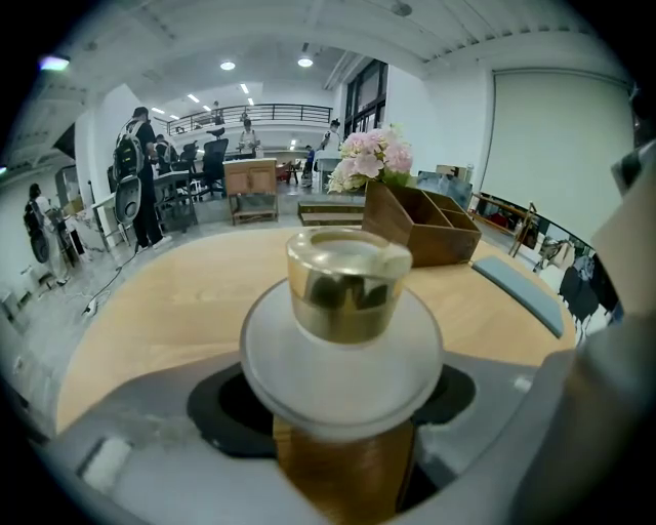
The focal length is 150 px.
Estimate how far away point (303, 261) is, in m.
0.071
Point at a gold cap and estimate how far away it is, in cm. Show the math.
Location: (329, 295)
Edge pixels: (290, 286), (401, 286)
Size in pixels = 401 − 290 = 111 px
True size ≈ 5.5 cm
Distance from the camera = focal length × true size ÷ size in pixels = 150 × 5.5 ÷ 111 = 7.4 cm
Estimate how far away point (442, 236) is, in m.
0.204
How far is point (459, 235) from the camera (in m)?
0.211
